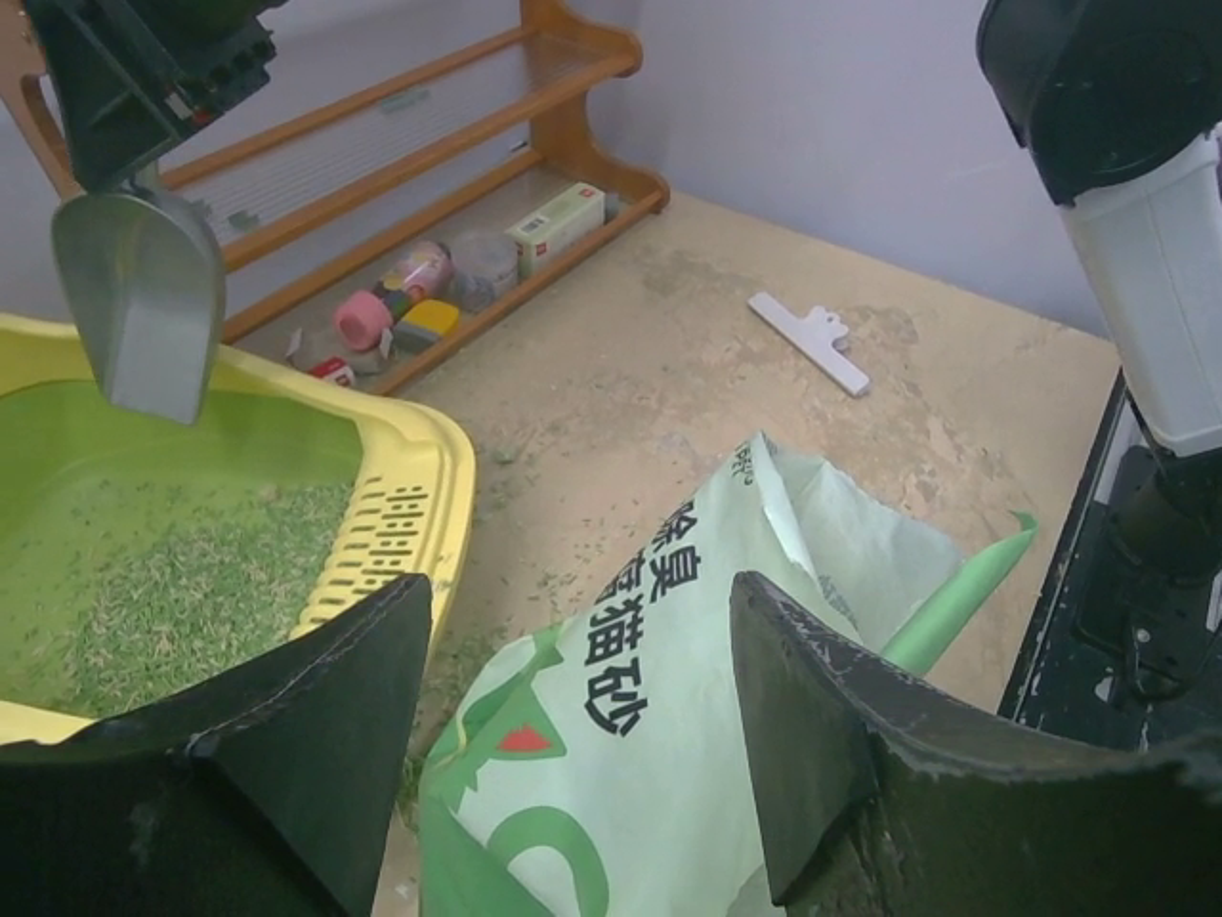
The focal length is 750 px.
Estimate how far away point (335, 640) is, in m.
0.104
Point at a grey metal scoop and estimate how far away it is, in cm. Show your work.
Pixel: (138, 256)
Opposite edges: (113, 193), (196, 417)
Apparent size = √((196 − 113)² + (417 − 193)²) = 239 px
Physical size ≈ 12.7 cm
Depth = focal length × physical size ÷ apparent size = 750 × 12.7 ÷ 239 = 39.9 cm
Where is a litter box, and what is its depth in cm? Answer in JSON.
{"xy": [277, 428], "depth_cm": 51.7}
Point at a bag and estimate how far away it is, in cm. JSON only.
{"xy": [587, 782], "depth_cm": 26.3}
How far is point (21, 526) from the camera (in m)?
0.516
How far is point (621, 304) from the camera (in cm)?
71.1
